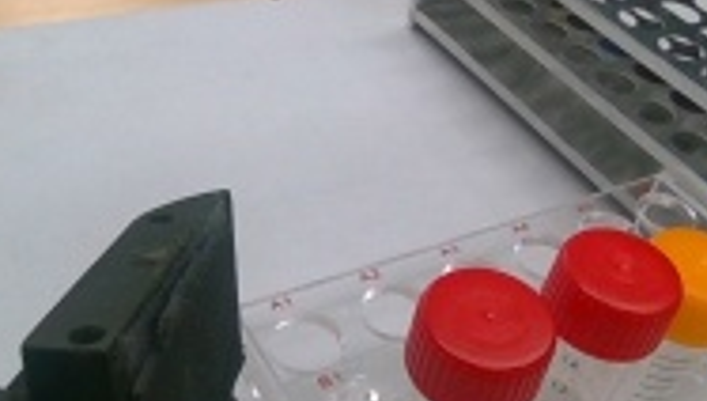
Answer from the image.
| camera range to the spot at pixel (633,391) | 151 mm. |
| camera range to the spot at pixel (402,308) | 196 mm. |
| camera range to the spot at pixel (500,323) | 115 mm. |
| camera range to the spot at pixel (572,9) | 341 mm. |
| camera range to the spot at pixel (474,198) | 345 mm. |
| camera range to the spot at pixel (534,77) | 379 mm. |
